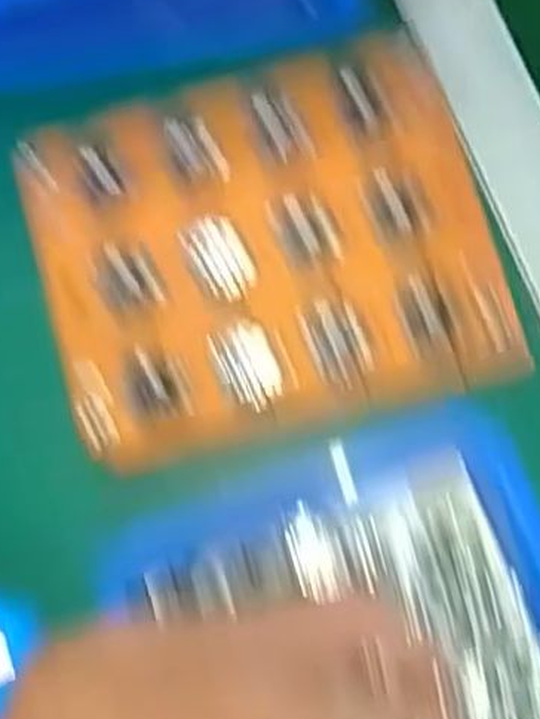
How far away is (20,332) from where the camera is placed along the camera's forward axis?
109.9cm

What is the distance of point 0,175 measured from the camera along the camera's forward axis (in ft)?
3.331

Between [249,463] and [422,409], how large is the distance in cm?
7.5

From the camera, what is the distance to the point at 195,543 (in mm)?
365

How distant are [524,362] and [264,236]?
12.2 cm

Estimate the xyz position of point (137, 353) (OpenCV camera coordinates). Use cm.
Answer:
(-5.7, -0.2, 38.7)

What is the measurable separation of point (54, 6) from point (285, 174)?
0.122 metres

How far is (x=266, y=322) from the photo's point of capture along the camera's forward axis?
39.0 centimetres

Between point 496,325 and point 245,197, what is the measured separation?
121 millimetres

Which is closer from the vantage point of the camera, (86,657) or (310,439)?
(86,657)

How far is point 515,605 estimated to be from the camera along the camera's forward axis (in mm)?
346

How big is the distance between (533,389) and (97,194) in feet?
0.669

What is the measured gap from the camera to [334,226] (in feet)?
1.311

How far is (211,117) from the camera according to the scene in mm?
413

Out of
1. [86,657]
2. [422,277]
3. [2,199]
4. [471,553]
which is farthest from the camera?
[2,199]

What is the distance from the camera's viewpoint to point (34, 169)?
1.300ft

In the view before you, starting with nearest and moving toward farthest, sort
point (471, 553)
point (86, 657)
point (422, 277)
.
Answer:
point (86, 657), point (471, 553), point (422, 277)

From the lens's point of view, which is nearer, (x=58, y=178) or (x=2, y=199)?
(x=58, y=178)

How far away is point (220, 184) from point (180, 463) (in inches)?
4.90

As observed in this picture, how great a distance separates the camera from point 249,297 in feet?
1.289

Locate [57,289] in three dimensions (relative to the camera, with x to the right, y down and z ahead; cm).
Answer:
(-9.2, -3.0, 39.2)

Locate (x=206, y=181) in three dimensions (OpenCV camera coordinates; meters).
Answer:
(-0.028, -0.079, 0.410)
